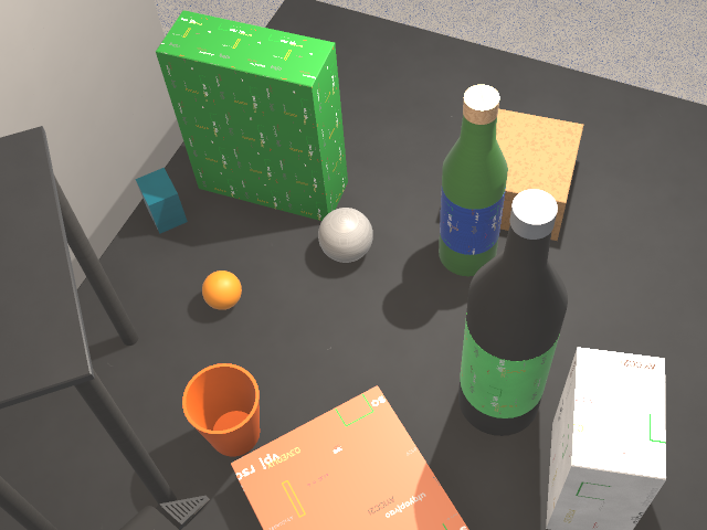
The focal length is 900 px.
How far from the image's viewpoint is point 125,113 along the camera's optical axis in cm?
136.7

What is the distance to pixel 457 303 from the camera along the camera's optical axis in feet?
3.003

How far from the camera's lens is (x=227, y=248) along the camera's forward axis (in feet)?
3.174

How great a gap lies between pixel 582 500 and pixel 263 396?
31.5cm

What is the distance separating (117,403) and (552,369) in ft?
1.382

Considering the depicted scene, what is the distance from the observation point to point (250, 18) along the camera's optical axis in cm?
227.3

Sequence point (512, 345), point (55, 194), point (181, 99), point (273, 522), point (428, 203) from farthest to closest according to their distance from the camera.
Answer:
point (428, 203)
point (181, 99)
point (273, 522)
point (512, 345)
point (55, 194)

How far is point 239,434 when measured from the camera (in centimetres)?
78.4

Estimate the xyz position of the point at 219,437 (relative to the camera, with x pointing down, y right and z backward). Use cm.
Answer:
(14.9, -11.6, -77.8)

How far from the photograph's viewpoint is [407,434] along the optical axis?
0.808m

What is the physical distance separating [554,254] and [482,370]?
0.797 ft

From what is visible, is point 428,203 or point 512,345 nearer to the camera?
point 512,345

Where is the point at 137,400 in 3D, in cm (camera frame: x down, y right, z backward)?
(13.1, -20.9, -87.5)

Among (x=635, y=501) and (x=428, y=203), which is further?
(x=428, y=203)

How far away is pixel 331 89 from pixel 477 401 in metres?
0.323

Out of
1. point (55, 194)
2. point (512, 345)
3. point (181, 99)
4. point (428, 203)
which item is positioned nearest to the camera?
point (55, 194)

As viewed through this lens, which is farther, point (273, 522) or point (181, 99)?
point (181, 99)

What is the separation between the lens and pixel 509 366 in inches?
28.24

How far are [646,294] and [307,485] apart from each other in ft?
1.285

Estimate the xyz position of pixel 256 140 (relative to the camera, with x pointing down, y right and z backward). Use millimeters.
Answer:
(-124, -96, -901)

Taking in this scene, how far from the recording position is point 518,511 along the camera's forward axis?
795 millimetres

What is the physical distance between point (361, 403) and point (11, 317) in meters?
0.343

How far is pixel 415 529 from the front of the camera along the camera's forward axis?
2.496 feet
